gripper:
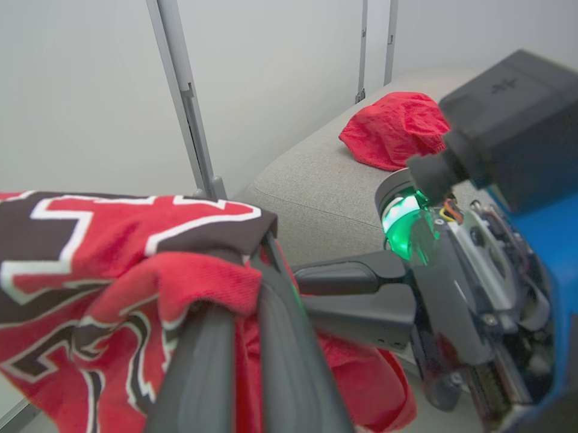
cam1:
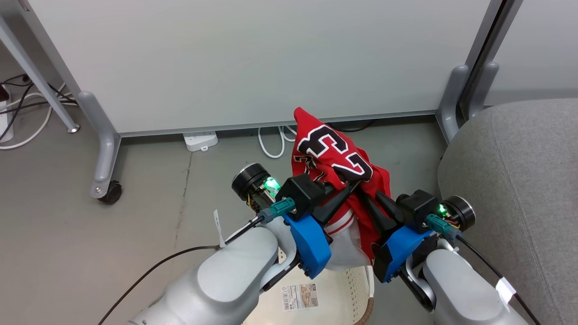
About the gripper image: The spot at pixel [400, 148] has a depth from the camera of 48.0 centimetres.
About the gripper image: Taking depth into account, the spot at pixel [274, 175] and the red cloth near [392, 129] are 21.9 centimetres apart.
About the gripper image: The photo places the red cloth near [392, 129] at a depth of 47.5 centimetres.
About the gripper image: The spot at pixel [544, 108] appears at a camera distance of 6.8 centimetres.
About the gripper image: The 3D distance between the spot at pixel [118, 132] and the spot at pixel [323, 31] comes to 90.5 centimetres.
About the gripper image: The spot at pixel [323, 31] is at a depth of 110.4 centimetres.
